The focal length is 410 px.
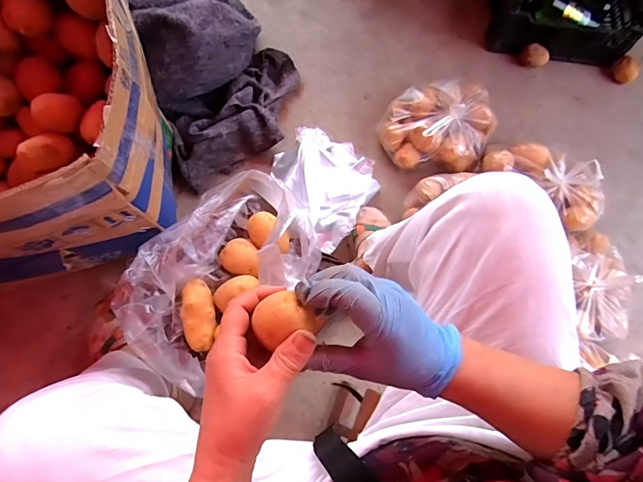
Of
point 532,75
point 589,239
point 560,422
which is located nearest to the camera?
point 560,422

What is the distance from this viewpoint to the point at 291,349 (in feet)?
0.91

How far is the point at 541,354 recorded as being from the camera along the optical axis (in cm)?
41.0

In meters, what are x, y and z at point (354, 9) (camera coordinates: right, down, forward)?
(0.085, -0.605, 1.077)

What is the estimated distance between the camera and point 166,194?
0.56 metres

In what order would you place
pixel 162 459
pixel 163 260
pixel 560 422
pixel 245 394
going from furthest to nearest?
pixel 163 260, pixel 162 459, pixel 560 422, pixel 245 394

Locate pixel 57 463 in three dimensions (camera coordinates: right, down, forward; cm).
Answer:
(-21.7, 18.3, 32.2)

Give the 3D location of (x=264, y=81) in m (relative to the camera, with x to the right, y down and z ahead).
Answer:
(-0.140, -0.383, 0.978)

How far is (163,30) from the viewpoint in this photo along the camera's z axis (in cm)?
77.1

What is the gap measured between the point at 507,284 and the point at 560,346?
0.08m

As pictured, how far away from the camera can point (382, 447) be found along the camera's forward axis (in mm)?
393

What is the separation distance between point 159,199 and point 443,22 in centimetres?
94.7

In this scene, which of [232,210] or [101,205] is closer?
[101,205]

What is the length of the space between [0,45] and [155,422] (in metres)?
0.52

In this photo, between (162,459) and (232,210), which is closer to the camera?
(162,459)

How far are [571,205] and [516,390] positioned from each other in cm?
65.4

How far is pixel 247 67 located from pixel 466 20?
0.62 meters

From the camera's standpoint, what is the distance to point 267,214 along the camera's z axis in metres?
0.60

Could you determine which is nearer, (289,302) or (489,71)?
(289,302)

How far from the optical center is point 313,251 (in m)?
0.53

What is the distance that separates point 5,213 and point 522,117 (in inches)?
39.74

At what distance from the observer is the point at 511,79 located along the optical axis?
0.99 metres

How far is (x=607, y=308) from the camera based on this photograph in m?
0.80
